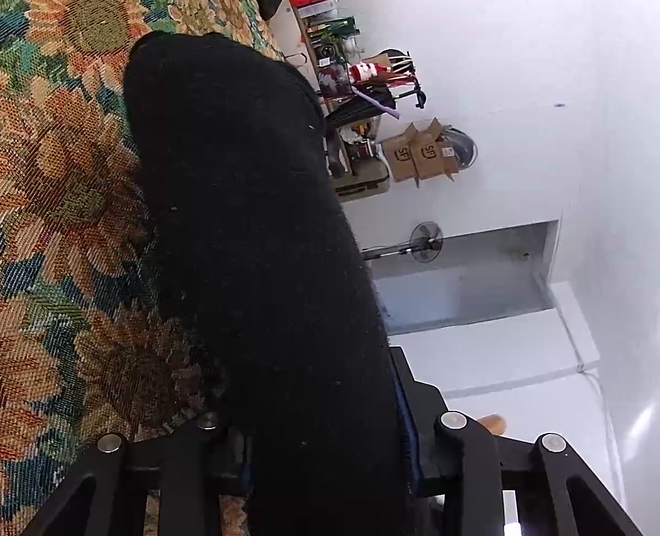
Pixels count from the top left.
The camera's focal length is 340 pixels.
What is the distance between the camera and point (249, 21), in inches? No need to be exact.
10 inches
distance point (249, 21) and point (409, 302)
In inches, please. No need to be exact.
159 inches
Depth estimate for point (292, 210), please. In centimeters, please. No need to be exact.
8 centimeters
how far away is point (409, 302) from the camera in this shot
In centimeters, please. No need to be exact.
410 centimeters
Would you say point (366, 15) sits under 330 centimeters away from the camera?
Yes
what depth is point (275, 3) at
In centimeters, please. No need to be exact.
32 centimeters
